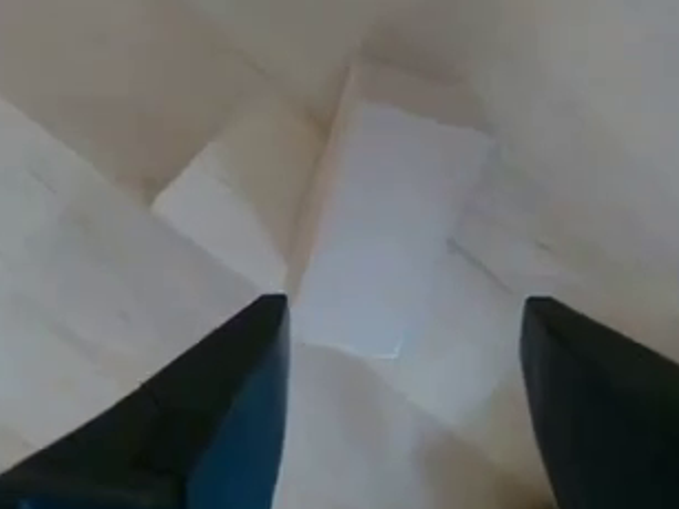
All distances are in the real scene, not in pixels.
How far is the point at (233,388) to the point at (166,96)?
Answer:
0.115 metres.
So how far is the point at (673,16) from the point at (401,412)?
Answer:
0.139 metres.
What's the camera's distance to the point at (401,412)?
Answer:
0.232 metres.
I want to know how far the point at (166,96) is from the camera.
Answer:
0.170 metres.
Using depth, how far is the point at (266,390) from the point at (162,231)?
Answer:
0.115 metres.
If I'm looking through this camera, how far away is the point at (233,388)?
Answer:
0.073 metres.
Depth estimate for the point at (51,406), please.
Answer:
0.224 metres.
